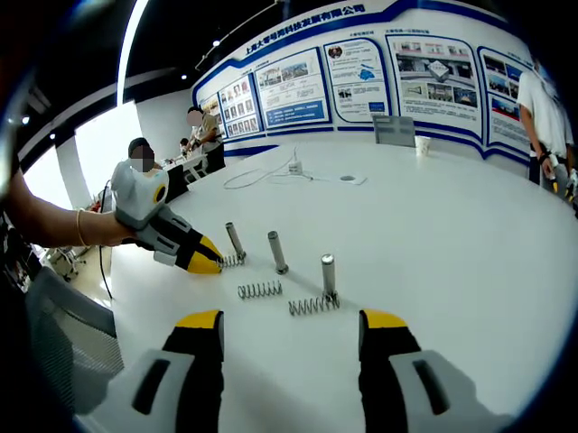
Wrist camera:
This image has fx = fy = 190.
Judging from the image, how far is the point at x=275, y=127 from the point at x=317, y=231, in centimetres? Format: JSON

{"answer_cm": 282.2}

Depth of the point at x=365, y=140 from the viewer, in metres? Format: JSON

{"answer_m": 1.975}

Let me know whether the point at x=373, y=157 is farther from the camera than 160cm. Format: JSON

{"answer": false}

